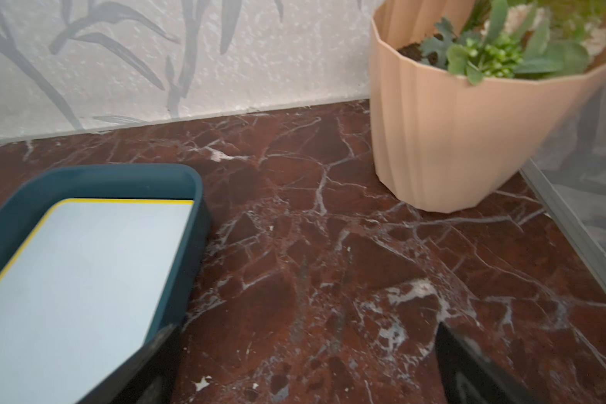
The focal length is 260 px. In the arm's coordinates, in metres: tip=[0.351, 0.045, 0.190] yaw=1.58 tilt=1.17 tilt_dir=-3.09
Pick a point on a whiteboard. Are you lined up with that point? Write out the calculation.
Whiteboard: pixel (58, 321)
Where the gripper would land if it went straight down: (330, 391)
Error right in the image ≈ -0.276 m
Error up in the image ≈ 0.052 m
Image right, in the arm's axes = (cos(yaw), sin(yaw)) = (cos(1.58), sin(1.58)) = (-0.009, 1.000)
Image up, in the arm's axes = (-sin(yaw), cos(yaw)) = (-1.000, -0.009)
Move = error right * image right + error up * image up = -0.276 * (-0.009, 1.000) + 0.052 * (-1.000, -0.009) = (-0.050, -0.276) m
New position = tip + move = (0.351, 0.045) + (-0.050, -0.276) = (0.301, -0.231) m
Length of the move = sqrt((-0.050)^2 + (-0.276)^2) = 0.280 m
Lined up (within 0.02 m)? 0.280 >= 0.02, so no
